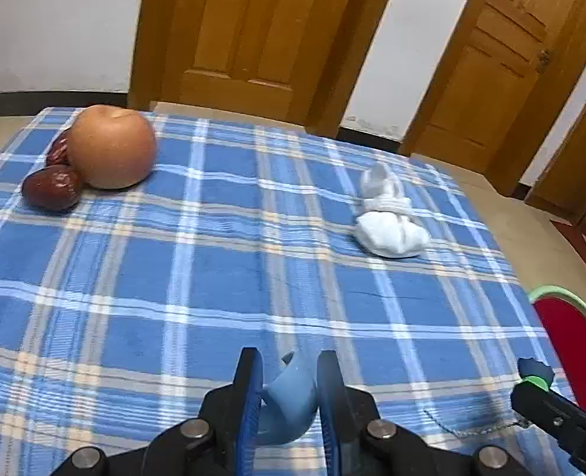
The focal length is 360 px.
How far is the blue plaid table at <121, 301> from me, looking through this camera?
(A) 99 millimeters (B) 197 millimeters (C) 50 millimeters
B
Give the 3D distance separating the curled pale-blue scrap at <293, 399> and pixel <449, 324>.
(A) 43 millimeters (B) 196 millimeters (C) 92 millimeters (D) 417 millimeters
B
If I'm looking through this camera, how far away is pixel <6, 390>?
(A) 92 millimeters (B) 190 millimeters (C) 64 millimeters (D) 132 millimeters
D
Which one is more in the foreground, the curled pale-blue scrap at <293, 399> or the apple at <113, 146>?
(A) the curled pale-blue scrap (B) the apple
A
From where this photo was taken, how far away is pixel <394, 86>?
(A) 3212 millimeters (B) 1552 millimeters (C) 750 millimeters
B
